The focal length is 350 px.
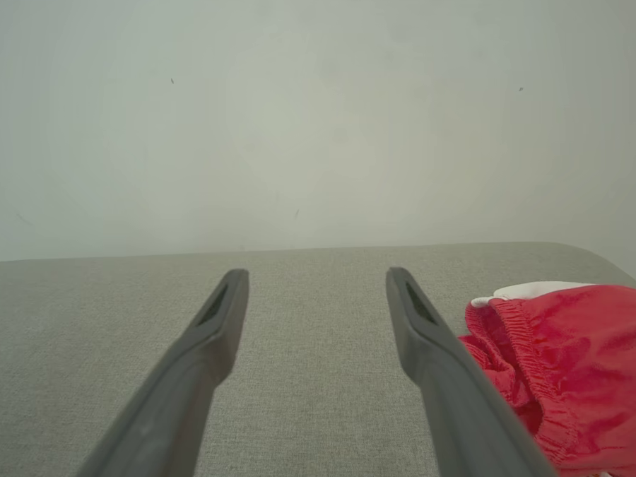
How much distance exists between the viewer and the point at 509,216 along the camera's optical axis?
1.657 feet

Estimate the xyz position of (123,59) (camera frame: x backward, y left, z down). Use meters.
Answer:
(-0.478, 0.268, -0.246)

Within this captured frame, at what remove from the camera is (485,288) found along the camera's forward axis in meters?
0.36

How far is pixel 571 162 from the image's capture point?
456 millimetres

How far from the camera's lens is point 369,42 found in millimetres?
448

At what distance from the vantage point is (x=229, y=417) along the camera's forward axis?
9.26 inches

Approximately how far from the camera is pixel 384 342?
0.29 metres

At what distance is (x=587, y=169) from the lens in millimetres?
454

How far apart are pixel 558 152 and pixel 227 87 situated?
45.8cm

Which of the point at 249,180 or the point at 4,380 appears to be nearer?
the point at 4,380

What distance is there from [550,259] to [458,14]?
32.3 centimetres

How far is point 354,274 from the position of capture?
1.246ft

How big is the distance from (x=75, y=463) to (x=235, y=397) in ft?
0.34

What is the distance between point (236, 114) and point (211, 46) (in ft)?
0.30

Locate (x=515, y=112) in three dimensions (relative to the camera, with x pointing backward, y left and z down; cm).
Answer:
(-44.7, -26.0, -16.7)

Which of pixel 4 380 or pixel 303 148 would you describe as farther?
pixel 303 148

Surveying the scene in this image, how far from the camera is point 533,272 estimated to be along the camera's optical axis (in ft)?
1.29

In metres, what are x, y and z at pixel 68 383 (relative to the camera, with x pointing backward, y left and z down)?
(-0.257, 0.185, 0.108)

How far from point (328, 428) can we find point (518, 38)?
0.48m

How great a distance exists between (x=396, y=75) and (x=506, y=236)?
0.29 metres

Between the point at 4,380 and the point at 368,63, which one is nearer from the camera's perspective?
the point at 4,380
